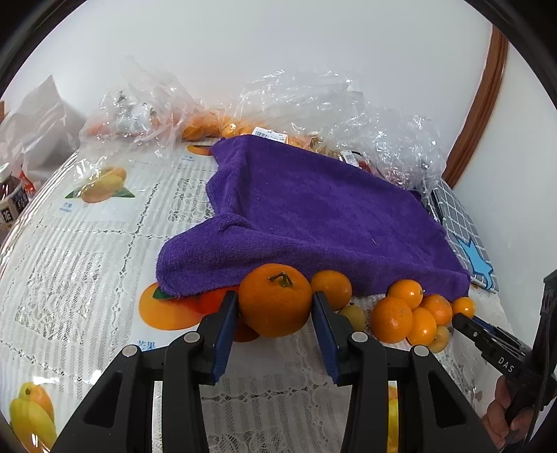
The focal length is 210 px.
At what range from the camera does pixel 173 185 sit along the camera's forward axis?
20.9cm

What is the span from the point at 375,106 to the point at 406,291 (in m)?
0.46

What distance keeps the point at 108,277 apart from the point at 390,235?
0.32m

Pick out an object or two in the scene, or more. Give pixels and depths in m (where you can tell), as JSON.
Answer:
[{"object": "tabletop", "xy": [87, 251]}, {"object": "purple towel", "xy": [313, 216], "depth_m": 0.238}]

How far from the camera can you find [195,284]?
0.14 meters

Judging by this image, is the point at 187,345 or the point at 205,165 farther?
the point at 205,165

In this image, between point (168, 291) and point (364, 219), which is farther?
point (364, 219)

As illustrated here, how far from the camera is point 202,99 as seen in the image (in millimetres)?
341

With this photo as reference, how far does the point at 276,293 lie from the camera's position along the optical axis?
0.10m

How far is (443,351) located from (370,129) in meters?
0.41

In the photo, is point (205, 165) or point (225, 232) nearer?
point (225, 232)

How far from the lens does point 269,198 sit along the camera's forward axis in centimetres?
23.7

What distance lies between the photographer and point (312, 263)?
156mm

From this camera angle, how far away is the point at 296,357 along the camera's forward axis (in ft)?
0.41

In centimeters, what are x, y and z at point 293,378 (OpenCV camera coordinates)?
(1.1, 8.6, 11.4)

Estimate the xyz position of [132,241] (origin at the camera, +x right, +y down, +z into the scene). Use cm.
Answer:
(-11.4, 0.0, 14.5)

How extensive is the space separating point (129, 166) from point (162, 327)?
0.681 feet

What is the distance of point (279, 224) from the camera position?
0.689 ft
